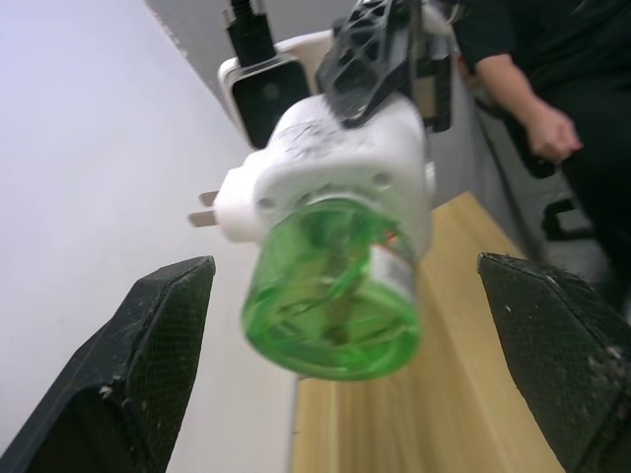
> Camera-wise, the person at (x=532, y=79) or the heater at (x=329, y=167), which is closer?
the heater
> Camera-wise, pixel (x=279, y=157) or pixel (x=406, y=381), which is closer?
pixel (x=279, y=157)
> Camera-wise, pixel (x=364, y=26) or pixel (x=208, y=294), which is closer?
pixel (x=208, y=294)
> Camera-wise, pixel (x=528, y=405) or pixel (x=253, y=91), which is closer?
pixel (x=528, y=405)
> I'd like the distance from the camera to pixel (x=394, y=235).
3.9 in
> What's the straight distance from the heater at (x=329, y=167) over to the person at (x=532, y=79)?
38.6 in
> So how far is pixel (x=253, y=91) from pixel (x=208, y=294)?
5.1 in
